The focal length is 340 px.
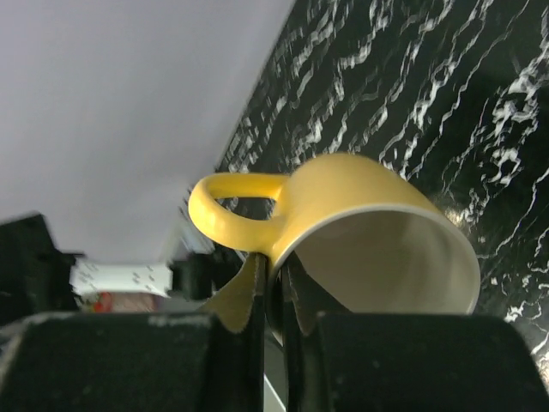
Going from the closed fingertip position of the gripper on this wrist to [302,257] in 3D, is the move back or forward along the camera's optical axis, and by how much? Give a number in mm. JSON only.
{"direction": "forward", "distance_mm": 33}

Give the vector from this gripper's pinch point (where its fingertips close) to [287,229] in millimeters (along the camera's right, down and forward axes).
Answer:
(5, -12, -29)

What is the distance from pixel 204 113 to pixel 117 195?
28.3 centimetres

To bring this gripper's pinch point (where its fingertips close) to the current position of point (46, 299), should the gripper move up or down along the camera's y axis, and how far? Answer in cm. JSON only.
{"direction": "down", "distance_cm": 5.4}

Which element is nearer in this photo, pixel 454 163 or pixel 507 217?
pixel 507 217

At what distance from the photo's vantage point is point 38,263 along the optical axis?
27.7cm

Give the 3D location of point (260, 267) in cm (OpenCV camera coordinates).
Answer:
(-0.6, 2.0, 11.6)

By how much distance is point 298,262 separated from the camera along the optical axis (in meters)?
0.118

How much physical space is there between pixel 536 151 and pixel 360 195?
371 millimetres

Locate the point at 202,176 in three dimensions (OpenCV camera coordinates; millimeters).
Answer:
(-191, -85, 856)

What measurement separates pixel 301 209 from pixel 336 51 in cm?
56.1

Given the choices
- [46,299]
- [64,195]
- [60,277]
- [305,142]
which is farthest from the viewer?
[64,195]

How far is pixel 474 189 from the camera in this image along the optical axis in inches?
16.12

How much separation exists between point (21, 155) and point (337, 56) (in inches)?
24.63

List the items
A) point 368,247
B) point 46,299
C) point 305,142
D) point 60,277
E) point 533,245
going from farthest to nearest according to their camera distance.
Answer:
point 305,142, point 533,245, point 60,277, point 46,299, point 368,247

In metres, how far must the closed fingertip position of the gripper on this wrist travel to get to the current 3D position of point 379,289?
0.059

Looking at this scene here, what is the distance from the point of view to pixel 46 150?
0.659 meters

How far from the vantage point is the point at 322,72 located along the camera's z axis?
0.612 meters

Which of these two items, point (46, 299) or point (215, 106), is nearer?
point (46, 299)

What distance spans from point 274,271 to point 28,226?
0.272m

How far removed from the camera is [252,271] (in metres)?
0.110

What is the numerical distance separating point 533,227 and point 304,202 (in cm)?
35.9

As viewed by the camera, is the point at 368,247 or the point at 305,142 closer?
the point at 368,247

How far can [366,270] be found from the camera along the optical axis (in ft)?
0.580

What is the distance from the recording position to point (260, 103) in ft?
2.401

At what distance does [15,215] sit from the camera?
2.276ft

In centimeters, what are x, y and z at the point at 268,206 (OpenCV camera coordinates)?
(-2.0, -0.7, 67.0)
